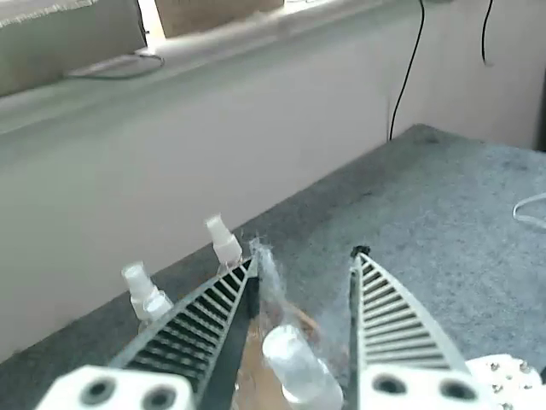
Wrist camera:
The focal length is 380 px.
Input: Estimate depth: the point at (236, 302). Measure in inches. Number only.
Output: 4.4
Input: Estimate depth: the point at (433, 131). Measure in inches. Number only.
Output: 29.2
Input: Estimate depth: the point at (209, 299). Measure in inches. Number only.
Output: 4.4
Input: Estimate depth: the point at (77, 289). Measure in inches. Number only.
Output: 18.8
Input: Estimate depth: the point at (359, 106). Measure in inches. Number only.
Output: 26.4
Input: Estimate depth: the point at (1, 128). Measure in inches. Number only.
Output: 14.2
